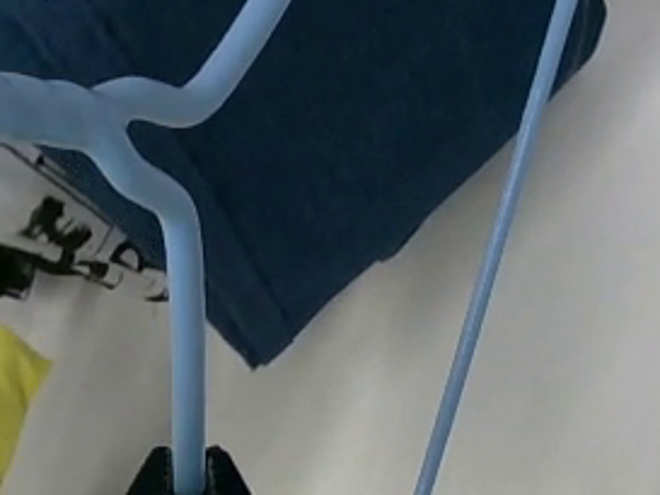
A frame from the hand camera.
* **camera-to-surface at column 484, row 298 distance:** 49 centimeters
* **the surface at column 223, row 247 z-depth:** 34 centimeters
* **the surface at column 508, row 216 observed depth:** 51 centimeters
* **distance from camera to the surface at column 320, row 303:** 40 centimeters
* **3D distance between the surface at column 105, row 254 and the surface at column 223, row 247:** 7 centimeters
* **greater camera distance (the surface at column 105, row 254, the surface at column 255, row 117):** the surface at column 105, row 254
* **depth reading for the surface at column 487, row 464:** 47 centimeters
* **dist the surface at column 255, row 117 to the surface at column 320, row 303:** 11 centimeters
